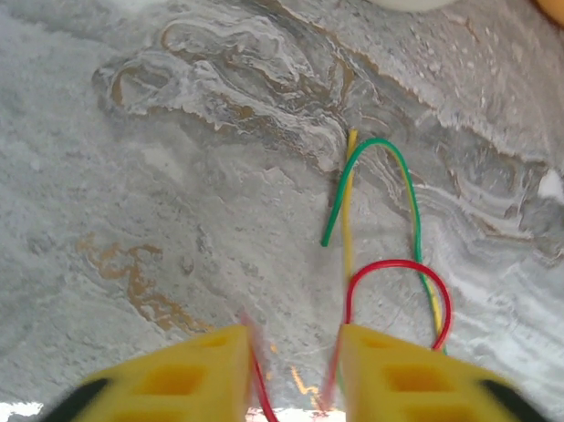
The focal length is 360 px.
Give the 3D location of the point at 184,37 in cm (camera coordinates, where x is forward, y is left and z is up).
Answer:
(13.3, 3.6, 6.5)

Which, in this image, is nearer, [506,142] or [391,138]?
[391,138]

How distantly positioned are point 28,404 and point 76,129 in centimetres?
9.1

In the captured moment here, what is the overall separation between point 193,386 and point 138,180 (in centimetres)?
7.9

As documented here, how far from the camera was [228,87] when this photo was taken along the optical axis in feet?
0.45

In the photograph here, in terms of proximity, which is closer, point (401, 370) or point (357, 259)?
point (401, 370)

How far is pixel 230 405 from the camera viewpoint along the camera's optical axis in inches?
2.60

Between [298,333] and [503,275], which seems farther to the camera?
[503,275]

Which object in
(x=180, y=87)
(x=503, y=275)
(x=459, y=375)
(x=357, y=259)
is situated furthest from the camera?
(x=503, y=275)

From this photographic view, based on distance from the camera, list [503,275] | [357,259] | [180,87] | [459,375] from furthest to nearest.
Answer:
[503,275] → [357,259] → [180,87] → [459,375]

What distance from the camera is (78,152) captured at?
12.2 cm

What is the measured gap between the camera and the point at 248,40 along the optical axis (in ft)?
0.46

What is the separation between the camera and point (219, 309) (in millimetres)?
135

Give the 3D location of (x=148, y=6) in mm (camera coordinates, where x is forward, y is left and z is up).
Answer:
(129, 49, 74)

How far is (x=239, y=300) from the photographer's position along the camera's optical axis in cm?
13.7

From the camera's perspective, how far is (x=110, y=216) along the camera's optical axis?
124 millimetres

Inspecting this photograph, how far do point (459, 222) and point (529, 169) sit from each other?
5.6cm

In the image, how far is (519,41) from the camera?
186mm

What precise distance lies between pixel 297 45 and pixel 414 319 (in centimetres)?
13.1

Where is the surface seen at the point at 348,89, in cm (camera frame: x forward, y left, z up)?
(15.4, -2.9, 5.2)

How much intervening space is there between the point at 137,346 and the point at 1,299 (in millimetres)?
45

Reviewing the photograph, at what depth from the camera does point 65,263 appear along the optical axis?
0.12m

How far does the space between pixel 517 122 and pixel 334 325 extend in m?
0.14
